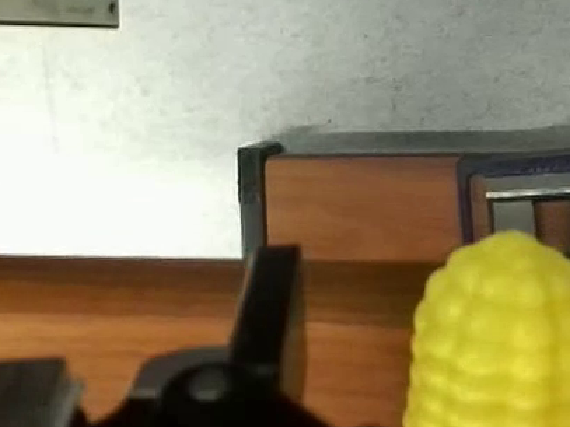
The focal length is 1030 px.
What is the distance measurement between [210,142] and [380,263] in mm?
890

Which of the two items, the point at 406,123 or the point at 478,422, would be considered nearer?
the point at 478,422

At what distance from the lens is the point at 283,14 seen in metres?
1.033

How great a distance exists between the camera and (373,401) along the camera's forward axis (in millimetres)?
197

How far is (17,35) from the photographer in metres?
1.135

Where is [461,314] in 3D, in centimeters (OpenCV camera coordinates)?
(2.9, 1.7, 16.9)

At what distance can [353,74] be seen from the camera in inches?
40.40

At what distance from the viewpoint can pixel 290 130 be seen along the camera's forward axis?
1.060m

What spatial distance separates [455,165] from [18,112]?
1.611 ft

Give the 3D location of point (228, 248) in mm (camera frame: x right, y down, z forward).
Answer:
(-57, 37, 1106)

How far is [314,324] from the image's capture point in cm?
19.8

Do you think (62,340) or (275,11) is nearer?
(62,340)

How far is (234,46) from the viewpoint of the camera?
1.057m

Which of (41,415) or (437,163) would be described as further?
(437,163)

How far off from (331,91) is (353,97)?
0.078ft

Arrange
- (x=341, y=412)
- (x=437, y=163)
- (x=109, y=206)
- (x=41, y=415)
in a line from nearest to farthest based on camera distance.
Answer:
(x=41, y=415) → (x=341, y=412) → (x=437, y=163) → (x=109, y=206)

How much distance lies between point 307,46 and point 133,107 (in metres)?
0.203

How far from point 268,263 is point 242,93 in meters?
0.928

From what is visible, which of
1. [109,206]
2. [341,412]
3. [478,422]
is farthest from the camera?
[109,206]

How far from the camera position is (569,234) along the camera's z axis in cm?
93.0

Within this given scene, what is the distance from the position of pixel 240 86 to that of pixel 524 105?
29.2 centimetres

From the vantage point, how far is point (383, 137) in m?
1.033

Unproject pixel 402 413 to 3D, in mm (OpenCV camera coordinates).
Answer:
(23, 38, 196)
